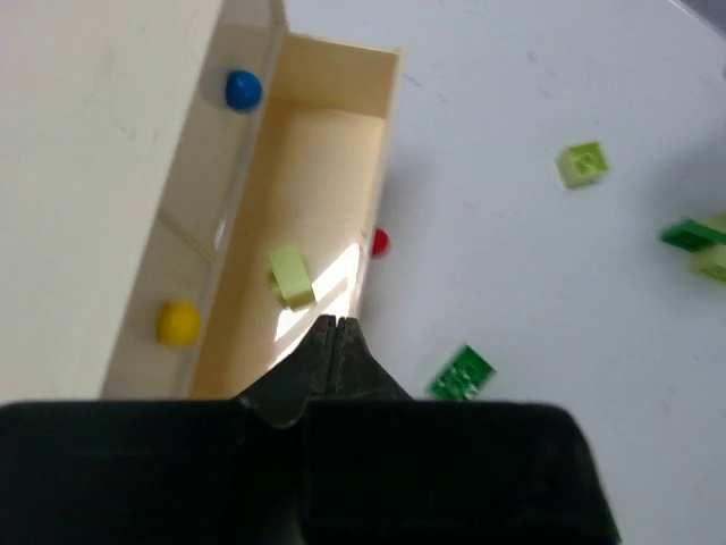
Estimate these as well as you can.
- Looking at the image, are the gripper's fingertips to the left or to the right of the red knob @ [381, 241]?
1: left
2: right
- 1
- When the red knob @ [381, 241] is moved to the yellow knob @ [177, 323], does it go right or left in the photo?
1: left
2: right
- 1
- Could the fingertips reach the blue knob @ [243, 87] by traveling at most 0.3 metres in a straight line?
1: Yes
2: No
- 1
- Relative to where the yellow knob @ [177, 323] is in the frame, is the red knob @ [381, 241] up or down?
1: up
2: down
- 1
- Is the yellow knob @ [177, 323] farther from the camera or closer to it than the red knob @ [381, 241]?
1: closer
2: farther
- 1
